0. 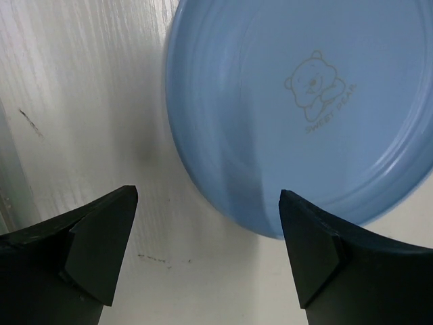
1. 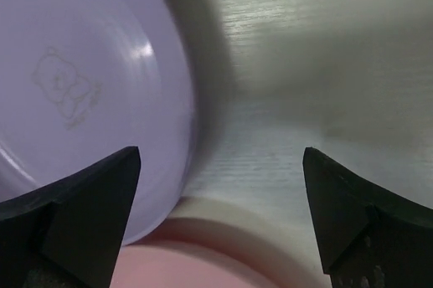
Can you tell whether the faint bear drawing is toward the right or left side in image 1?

left

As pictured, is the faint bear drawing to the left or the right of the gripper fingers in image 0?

right

